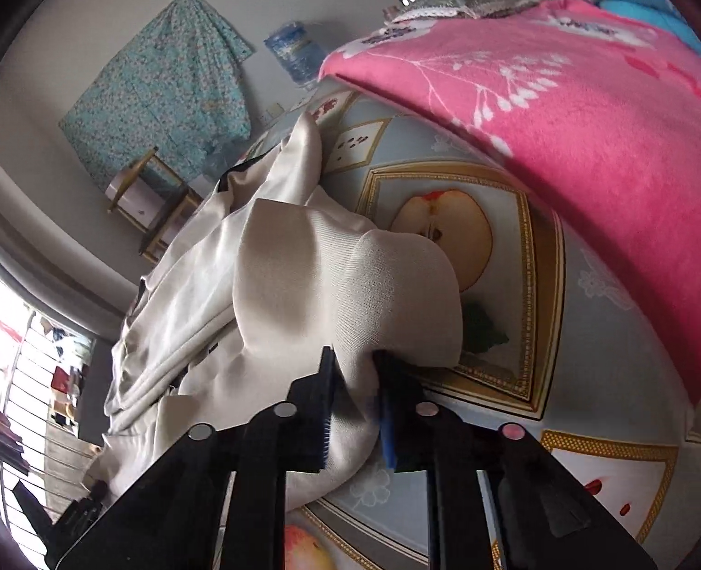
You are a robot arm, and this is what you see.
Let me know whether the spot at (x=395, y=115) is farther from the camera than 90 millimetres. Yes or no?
yes
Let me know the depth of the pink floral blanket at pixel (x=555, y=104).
Around 112 millimetres.
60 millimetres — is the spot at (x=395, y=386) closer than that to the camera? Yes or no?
no
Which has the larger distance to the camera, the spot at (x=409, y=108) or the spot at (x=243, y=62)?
Looks like the spot at (x=243, y=62).
